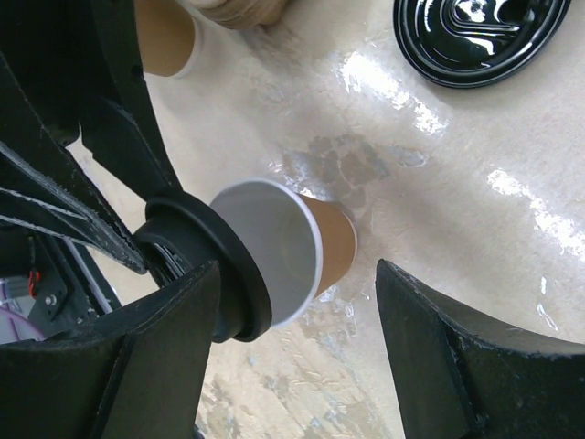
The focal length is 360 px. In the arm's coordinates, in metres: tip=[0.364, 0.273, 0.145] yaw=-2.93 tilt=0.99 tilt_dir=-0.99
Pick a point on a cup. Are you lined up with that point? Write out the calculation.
Cup: at (169, 34)
Spot straight below the gripper: (383, 252)
Error right in the image ≈ -0.171 m
Error up in the image ≈ 0.184 m
Image right, in the arm's axes = (cos(yaw), sin(yaw)) = (cos(-2.93), sin(-2.93)) = (-0.978, -0.210)
Image up, in the arm's axes = (-sin(yaw), cos(yaw)) = (0.210, -0.978)
Move = error right × image right + error up × image up = -0.171 × (-0.978, -0.210) + 0.184 × (0.210, -0.978) = (0.206, -0.144) m
New position = tip + move = (0.364, 0.273) + (0.206, -0.144) = (0.570, 0.129) m
Length of the move = √(0.206² + (-0.144)²) = 0.251 m
Lined up (within 0.02 m)? 0.251 ≥ 0.02, so no
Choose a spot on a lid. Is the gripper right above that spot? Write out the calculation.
Lid: at (462, 43)
Spot straight below the gripper: (383, 252)
Error right in the image ≈ 0.056 m
Error up in the image ≈ 0.127 m
Image right, in the arm's axes = (cos(yaw), sin(yaw)) = (cos(-2.93), sin(-2.93)) = (-0.978, -0.210)
Image up, in the arm's axes = (-sin(yaw), cos(yaw)) = (0.210, -0.978)
Move = error right × image right + error up × image up = 0.056 × (-0.978, -0.210) + 0.127 × (0.210, -0.978) = (-0.028, -0.136) m
New position = tip + move = (0.364, 0.273) + (-0.028, -0.136) = (0.336, 0.137) m
Length of the move = √((-0.028)² + (-0.136)²) = 0.139 m
Lined up (within 0.02 m)? 0.139 ≥ 0.02, so no
